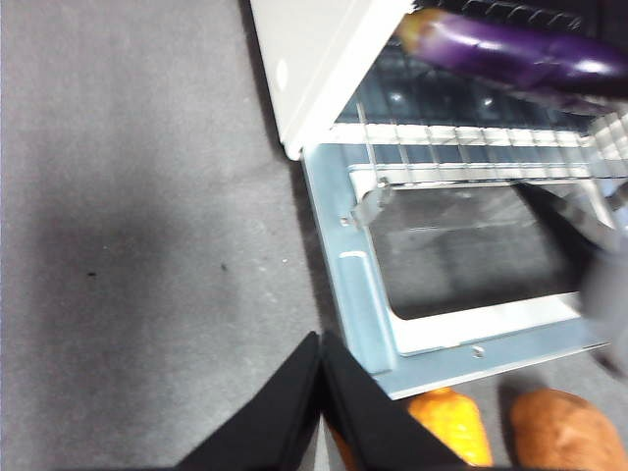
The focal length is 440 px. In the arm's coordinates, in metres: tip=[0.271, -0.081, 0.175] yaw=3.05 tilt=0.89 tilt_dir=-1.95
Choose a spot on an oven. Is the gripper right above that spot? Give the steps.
Oven: pixel (314, 59)
Where the gripper would land: (231, 410)
Error right in the image ≈ 0.012 m
Error up in the image ≈ 0.168 m
Image right, in the arm's axes = (cos(yaw), sin(yaw)) = (cos(3.05), sin(3.05)) = (-0.996, 0.091)
Image up, in the arm's axes = (-sin(yaw), cos(yaw)) = (-0.091, -0.996)
Move = error right * image right + error up * image up = 0.012 * (-0.996, 0.091) + 0.168 * (-0.091, -0.996) = (-0.027, -0.166) m
Target = tip + move = (0.271, -0.081) + (-0.027, -0.166) = (0.244, -0.247) m
Distance to move = sqrt((-0.027)^2 + (-0.166)^2) = 0.168 m
Lined up (within 0.02 m)? 0.168 >= 0.02, so no
